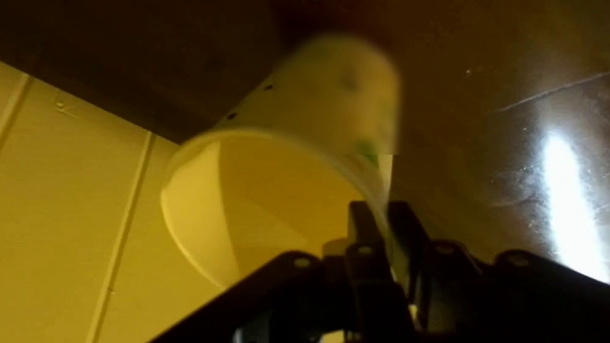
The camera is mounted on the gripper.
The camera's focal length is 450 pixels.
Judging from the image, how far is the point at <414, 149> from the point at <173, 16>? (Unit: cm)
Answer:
17.0 centimetres
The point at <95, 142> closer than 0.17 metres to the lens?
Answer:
No
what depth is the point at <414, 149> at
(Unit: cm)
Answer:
29.9 centimetres
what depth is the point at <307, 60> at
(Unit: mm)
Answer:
204 millimetres
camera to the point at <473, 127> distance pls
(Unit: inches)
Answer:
10.9 inches
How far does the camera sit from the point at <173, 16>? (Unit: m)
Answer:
0.217 metres
